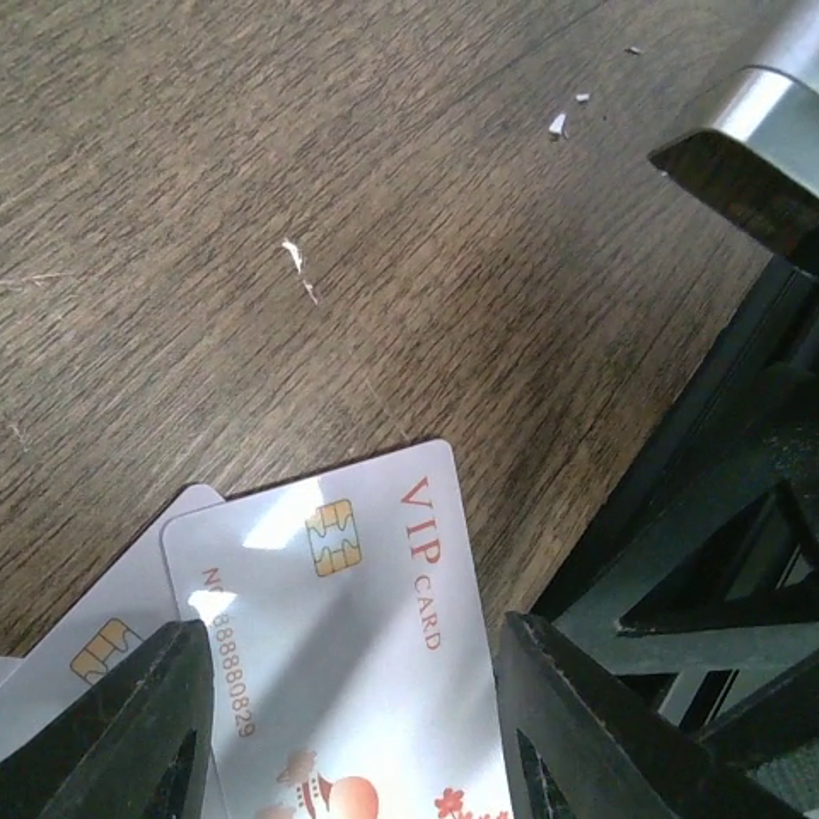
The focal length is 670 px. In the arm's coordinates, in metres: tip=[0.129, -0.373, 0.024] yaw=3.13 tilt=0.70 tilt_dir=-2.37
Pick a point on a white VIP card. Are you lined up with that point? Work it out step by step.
White VIP card: pixel (331, 584)
Where the gripper would land if lowered straight down: (305, 631)
Error right in the picture ≈ 0.005 m
Error up in the picture ≈ 0.007 m
Picture right, in the arm's axes = (cos(yaw), sin(yaw)) = (cos(3.13), sin(3.13)) = (-1.000, 0.012)
Picture up, in the arm's axes = (-sin(yaw), cos(yaw)) = (-0.012, -1.000)
Move = error right × picture right + error up × picture up = 0.005 × (-1.000, 0.012) + 0.007 × (-0.012, -1.000) = (-0.005, -0.007) m
Target = tip + move = (0.129, -0.373) + (-0.005, -0.007) = (0.124, -0.380) m
Distance to move = √((-0.005)² + (-0.007)²) = 0.009 m
Lined up (within 0.02 m)? 0.009 < 0.02, so yes
